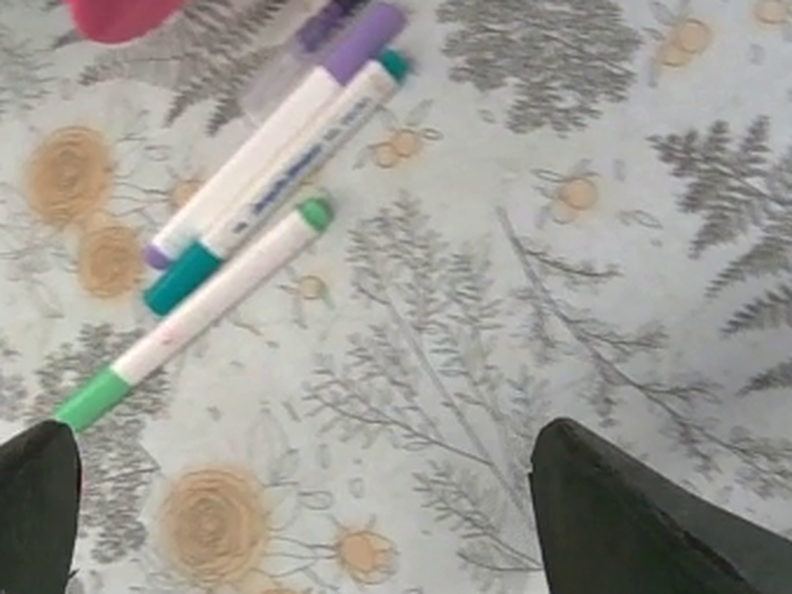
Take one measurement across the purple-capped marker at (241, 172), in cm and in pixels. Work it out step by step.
Actual size ≈ 12.3 cm
Edge pixels: (154, 265), (395, 8)
Apparent size = √((395 − 154)² + (265 − 8)²) = 352 px
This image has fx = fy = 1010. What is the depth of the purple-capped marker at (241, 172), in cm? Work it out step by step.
Depth = focal length × actual size / apparent size = 1010 × 12.3 / 352 = 35.3 cm
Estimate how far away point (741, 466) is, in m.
0.29
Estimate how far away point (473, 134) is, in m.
0.34
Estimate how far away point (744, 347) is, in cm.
29.6
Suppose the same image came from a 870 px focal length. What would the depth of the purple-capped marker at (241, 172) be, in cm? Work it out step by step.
Depth = focal length × actual size / apparent size = 870 × 12.3 / 352 = 30.4 cm
